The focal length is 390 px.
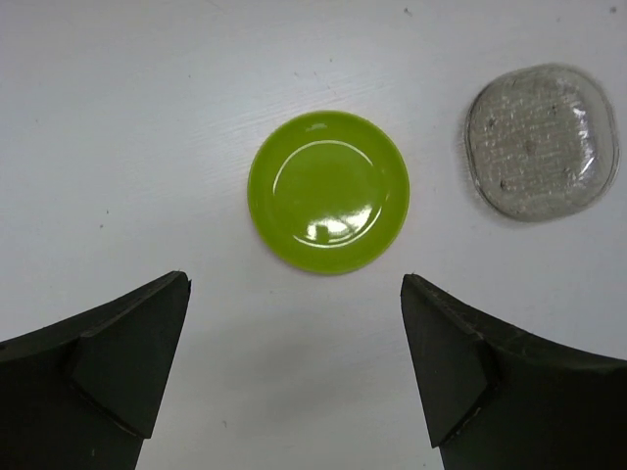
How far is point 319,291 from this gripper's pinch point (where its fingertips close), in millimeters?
238

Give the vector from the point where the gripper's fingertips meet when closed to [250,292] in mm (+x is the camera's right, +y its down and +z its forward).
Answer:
(-50, 36, 233)

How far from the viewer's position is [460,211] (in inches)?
15.11

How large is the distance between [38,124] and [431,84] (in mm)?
386

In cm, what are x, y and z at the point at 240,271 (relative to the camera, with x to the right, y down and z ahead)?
(-6.5, 3.3, 38.1)

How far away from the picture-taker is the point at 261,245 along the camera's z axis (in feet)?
1.25

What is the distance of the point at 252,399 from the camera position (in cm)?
38.8

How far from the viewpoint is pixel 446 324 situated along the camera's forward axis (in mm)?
99

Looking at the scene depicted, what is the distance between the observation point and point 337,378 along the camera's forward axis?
1.276ft

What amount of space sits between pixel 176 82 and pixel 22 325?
28.6 centimetres

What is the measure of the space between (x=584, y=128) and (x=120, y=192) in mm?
461

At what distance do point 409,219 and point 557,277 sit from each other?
0.17m

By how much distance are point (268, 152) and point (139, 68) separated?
0.15 metres

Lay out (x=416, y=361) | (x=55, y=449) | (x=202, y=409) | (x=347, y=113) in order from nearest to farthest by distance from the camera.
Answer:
(x=55, y=449)
(x=416, y=361)
(x=347, y=113)
(x=202, y=409)

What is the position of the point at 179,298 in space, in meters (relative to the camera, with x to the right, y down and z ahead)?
(-0.047, 0.022, 0.143)

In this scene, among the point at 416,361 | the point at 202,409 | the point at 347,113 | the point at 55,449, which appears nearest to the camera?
the point at 55,449

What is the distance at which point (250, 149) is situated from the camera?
376mm

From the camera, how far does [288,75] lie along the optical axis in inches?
14.67

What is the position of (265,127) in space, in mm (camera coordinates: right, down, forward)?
(-40, -108, 375)

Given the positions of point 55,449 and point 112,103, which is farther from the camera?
point 112,103

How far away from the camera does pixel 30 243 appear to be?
1.231 ft

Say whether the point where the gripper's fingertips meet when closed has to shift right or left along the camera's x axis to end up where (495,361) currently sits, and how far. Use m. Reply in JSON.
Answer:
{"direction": "right", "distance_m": 0.042}

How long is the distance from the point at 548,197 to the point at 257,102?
0.990 feet

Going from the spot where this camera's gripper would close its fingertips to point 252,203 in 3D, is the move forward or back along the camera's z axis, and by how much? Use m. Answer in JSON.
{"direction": "forward", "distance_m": 0.214}

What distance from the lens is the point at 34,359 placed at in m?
0.07

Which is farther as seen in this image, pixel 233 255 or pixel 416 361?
pixel 233 255

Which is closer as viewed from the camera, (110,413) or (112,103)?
(110,413)
